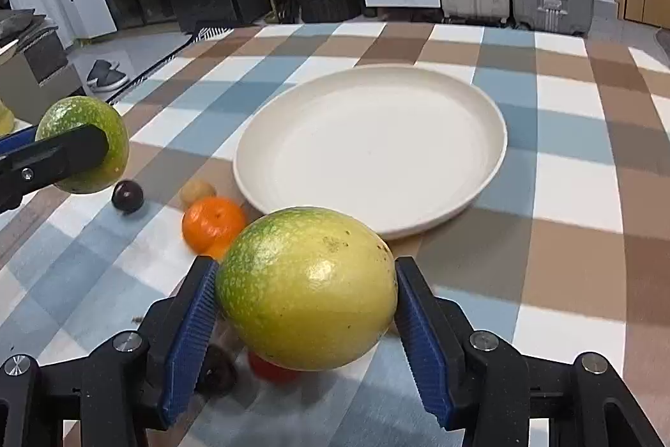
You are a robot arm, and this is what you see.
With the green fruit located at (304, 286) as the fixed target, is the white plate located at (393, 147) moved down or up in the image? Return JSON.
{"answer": "down"}

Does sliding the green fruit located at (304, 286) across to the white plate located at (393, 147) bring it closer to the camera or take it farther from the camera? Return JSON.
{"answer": "farther"}

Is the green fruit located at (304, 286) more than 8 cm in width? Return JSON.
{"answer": false}

